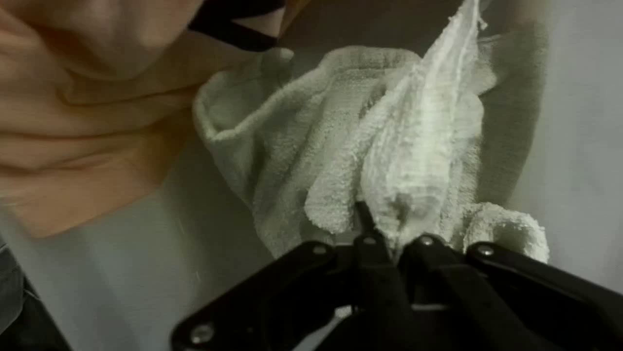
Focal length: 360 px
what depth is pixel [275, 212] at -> 19.5 cm
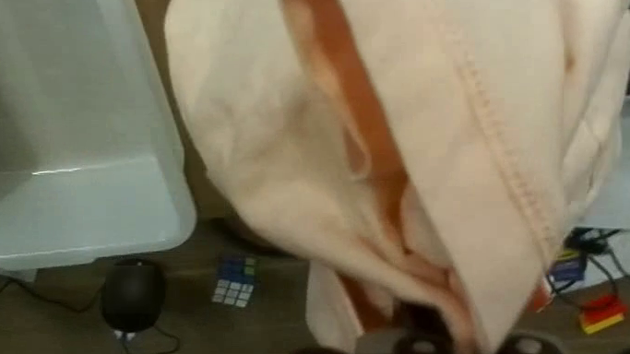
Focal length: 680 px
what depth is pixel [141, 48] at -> 43.8 cm
